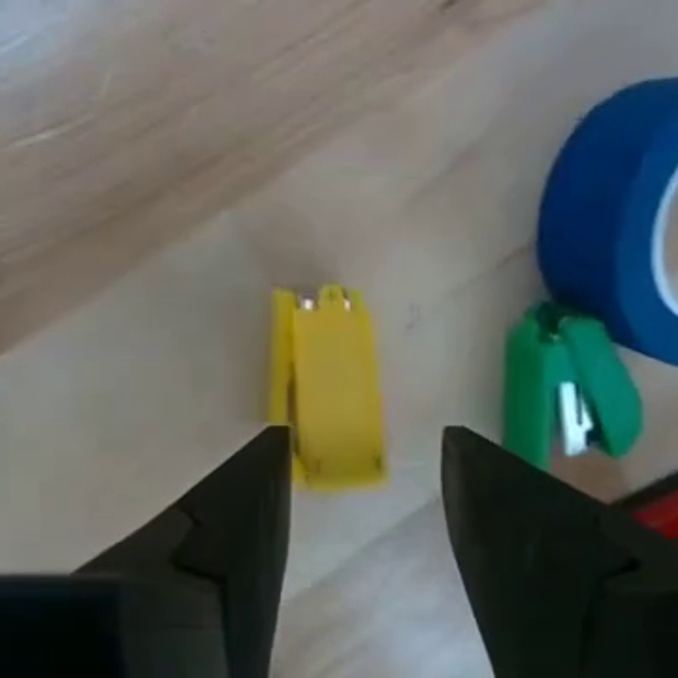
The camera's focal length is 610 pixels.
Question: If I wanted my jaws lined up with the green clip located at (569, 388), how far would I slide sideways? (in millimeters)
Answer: 48 millimeters to the right.

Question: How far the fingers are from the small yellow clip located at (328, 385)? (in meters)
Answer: 0.015 meters.

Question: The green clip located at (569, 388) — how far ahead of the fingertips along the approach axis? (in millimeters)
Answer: 31 millimeters.

